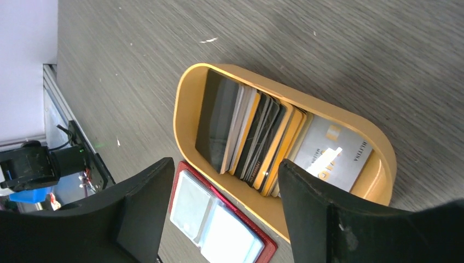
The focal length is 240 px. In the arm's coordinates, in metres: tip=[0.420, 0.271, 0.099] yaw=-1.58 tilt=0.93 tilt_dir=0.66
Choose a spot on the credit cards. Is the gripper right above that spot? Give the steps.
Credit cards: pixel (246, 137)
Where the gripper would land: (272, 145)
Error right in the image ≈ -0.023 m
Error up in the image ≈ 0.004 m
Image right, in the arm's axes = (cos(yaw), sin(yaw)) = (cos(-1.58), sin(-1.58)) = (-0.009, -1.000)
Image up, in the arm's axes = (-sin(yaw), cos(yaw)) = (1.000, -0.009)
Move = error right × image right + error up × image up = -0.023 × (-0.009, -1.000) + 0.004 × (1.000, -0.009) = (0.004, 0.023) m
Goal = tip + move = (0.420, 0.271) + (0.004, 0.023) = (0.424, 0.294) m
Length of the move = √(0.004² + 0.023²) = 0.023 m
Lined up (within 0.02 m)? 0.023 ≥ 0.02, so no
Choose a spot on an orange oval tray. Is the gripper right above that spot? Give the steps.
Orange oval tray: pixel (186, 93)
Where the gripper would land: (272, 145)
Error right in the image ≈ -0.086 m
Error up in the image ≈ 0.041 m
Image right, in the arm's axes = (cos(yaw), sin(yaw)) = (cos(-1.58), sin(-1.58)) = (-0.009, -1.000)
Image up, in the arm's axes = (-sin(yaw), cos(yaw)) = (1.000, -0.009)
Move = error right × image right + error up × image up = -0.086 × (-0.009, -1.000) + 0.041 × (1.000, -0.009) = (0.042, 0.086) m
Goal = tip + move = (0.420, 0.271) + (0.042, 0.086) = (0.462, 0.357) m
Length of the move = √(0.042² + 0.086²) = 0.096 m
Lined up (within 0.02 m)? 0.096 ≥ 0.02, so no
